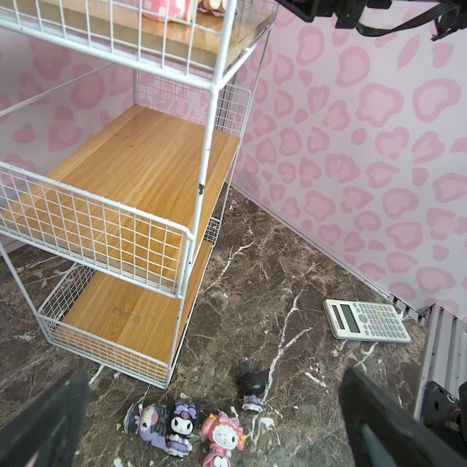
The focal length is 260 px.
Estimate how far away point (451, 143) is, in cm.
51.3
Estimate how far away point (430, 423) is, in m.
0.435
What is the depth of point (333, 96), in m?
0.611
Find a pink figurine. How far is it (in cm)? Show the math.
Location: (221, 427)
Opposite edges: (210, 439), (245, 438)
Size in the image = √((245 − 210)² + (439 − 438)²) = 35 px
True size ≈ 4.9 cm
Distance = focal length × true size ÷ size in the image = 260 × 4.9 ÷ 35 = 36.4 cm
